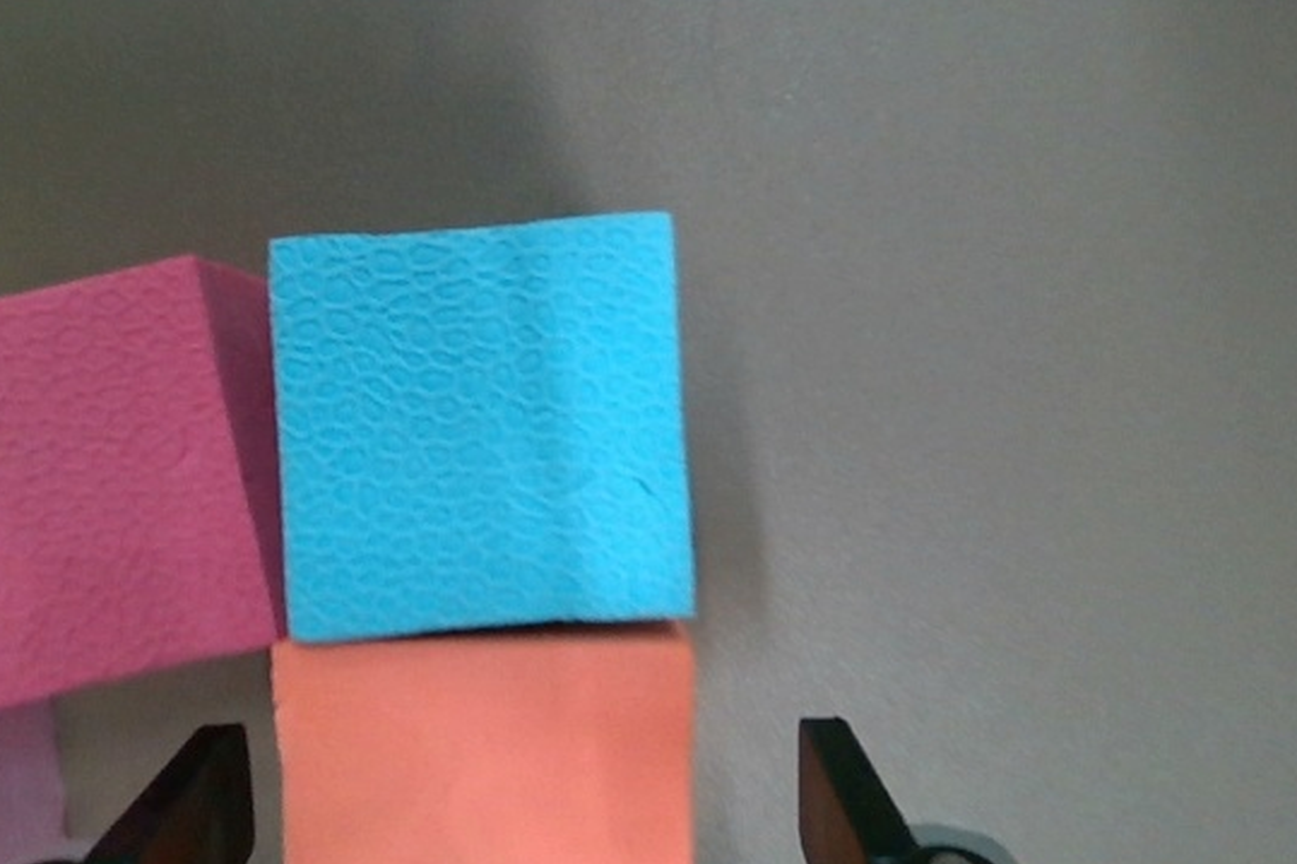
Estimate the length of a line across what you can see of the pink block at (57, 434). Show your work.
True span ≈ 5.8 cm
Edges: (27, 293), (109, 677)
Apparent span = √((109 − 27)² + (677 − 293)²) = 393 px
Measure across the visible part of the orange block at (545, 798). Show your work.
True span ≈ 5.8 cm
Edges: (286, 800), (690, 797)
Apparent span = √((690 − 286)² + (800 − 797)²) = 404 px
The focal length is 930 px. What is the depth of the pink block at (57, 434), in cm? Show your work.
Depth = focal length × true span / apparent span = 930 × 5.8 / 393 = 13.7 cm
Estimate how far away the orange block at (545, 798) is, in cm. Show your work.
Depth = focal length × true span / apparent span = 930 × 5.8 / 404 = 13.4 cm
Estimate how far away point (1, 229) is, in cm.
19.6
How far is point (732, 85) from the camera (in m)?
0.199
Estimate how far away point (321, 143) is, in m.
0.197
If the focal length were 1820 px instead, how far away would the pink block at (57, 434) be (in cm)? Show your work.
Depth = focal length × true span / apparent span = 1820 × 5.8 / 393 = 26.9 cm
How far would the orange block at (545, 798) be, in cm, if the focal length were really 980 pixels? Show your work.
Depth = focal length × true span / apparent span = 980 × 5.8 / 404 = 14.1 cm
